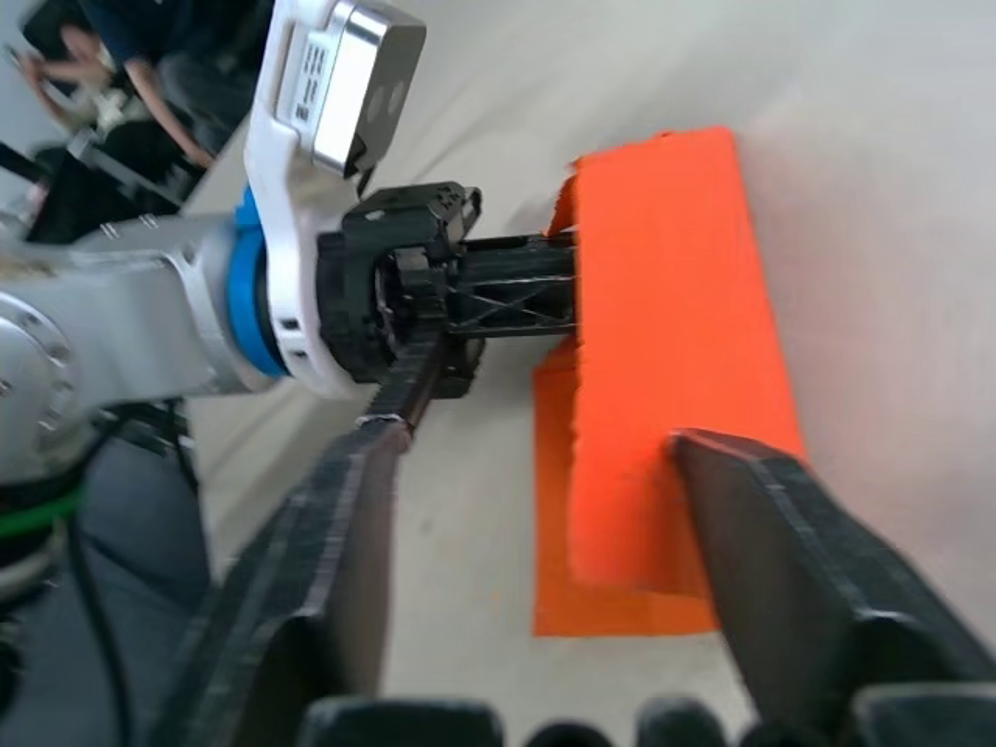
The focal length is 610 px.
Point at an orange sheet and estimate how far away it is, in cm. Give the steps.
Location: (679, 350)
Endpoints: (578, 369), (781, 360)
Span in the image = √((781 - 578)² + (369 - 360)²) = 203 px
Real span ≈ 4.2 cm
Depth = focal length × real span / span in the image = 610 × 4.2 / 203 = 12.6 cm
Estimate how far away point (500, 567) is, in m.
0.190
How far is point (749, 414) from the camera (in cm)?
11.6
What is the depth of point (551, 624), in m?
0.169
